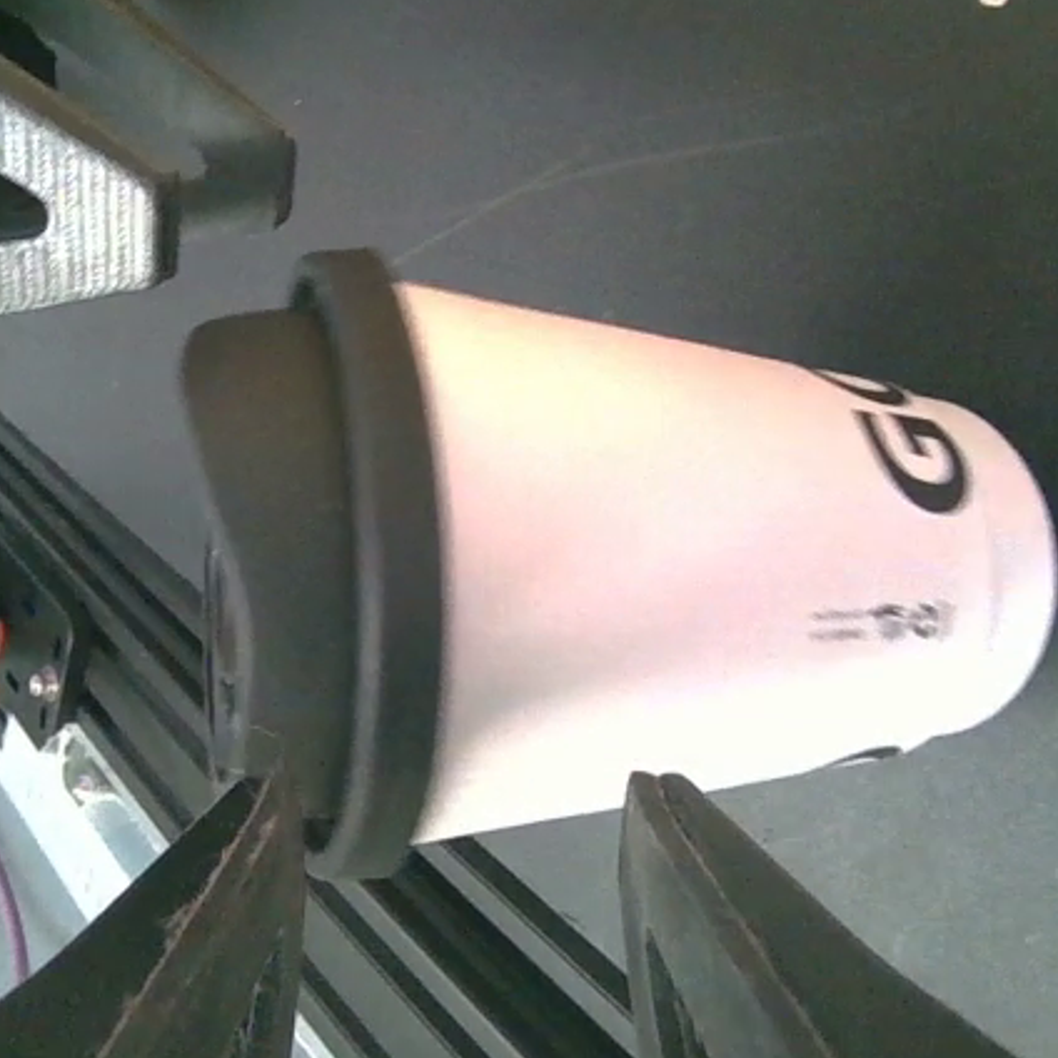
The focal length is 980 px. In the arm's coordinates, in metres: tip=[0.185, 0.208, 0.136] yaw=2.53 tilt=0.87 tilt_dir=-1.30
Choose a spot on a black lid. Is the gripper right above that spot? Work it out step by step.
Black lid: pixel (308, 415)
Going straight down, the gripper lands at: (462, 822)
Error right in the image ≈ -0.017 m
Error up in the image ≈ 0.041 m
Image right, in the arm's axes = (cos(yaw), sin(yaw)) = (cos(2.53), sin(2.53)) = (-0.819, 0.574)
Image up, in the arm's axes = (-sin(yaw), cos(yaw)) = (-0.574, -0.819)
Move = error right * image right + error up * image up = -0.017 * (-0.819, 0.574) + 0.041 * (-0.574, -0.819) = (-0.010, -0.043) m
Target = tip + move = (0.185, 0.208) + (-0.010, -0.043) = (0.175, 0.165) m
Length of the move = sqrt((-0.010)^2 + (-0.043)^2) = 0.044 m
Lined up (within 0.02 m)? 0.044 >= 0.02, so no
